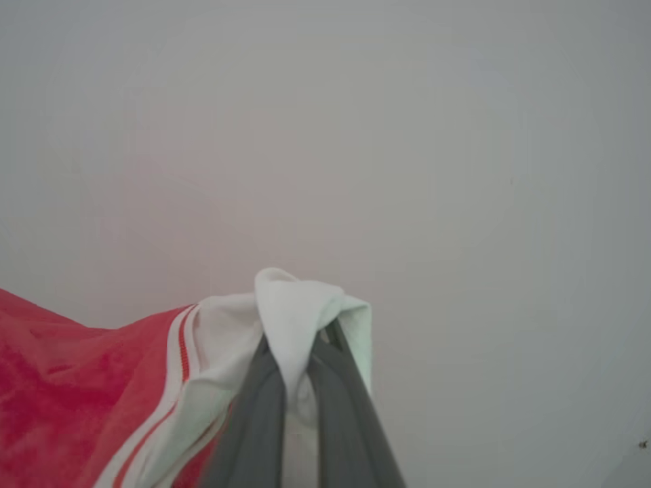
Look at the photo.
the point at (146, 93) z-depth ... 13.8 inches
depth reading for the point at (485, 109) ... 12.9 inches
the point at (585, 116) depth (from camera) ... 12.5 inches
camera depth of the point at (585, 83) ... 12.3 inches
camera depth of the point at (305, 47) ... 12.9 inches
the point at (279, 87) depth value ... 13.3 inches
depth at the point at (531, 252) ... 13.9 inches
